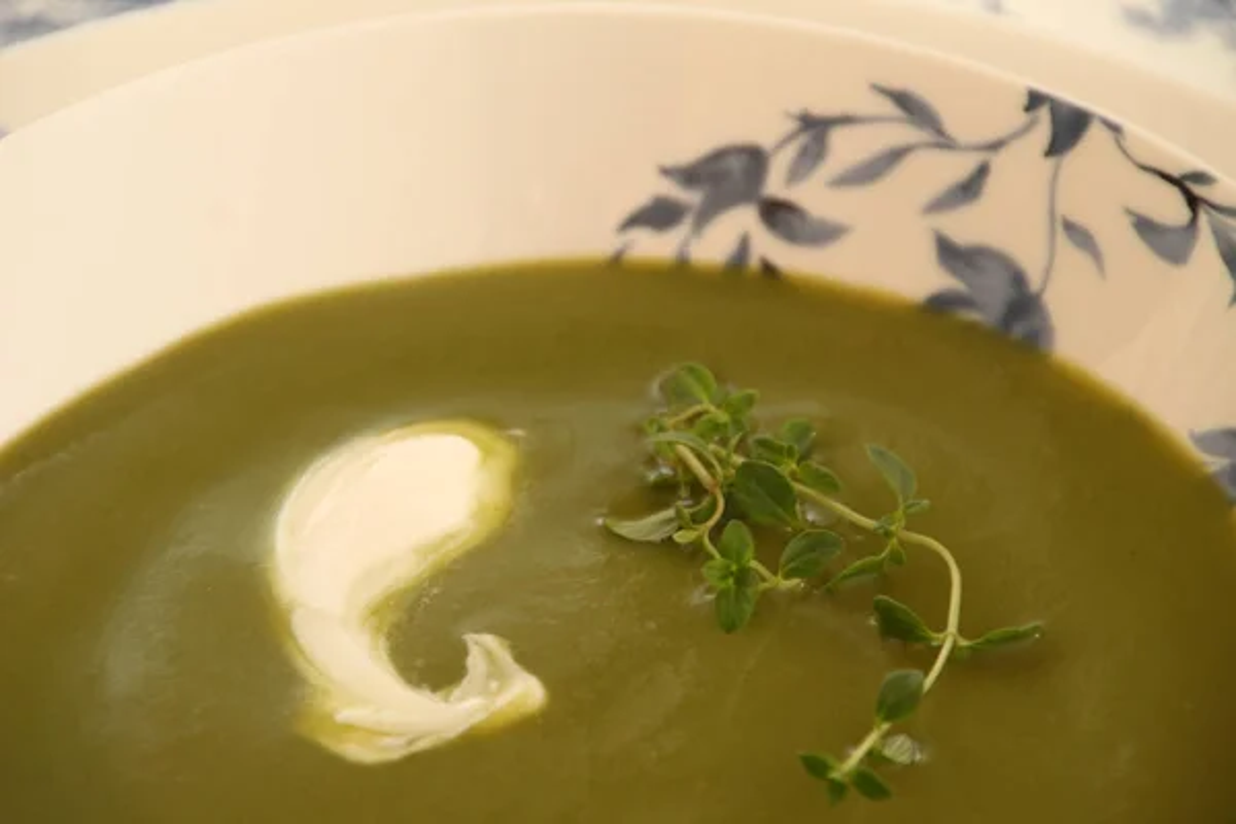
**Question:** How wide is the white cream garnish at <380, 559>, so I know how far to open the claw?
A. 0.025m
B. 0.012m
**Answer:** A. 0.025m

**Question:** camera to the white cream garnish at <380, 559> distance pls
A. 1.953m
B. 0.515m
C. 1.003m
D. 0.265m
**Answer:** D. 0.265m

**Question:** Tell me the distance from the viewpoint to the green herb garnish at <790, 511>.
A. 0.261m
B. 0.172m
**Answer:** A. 0.261m

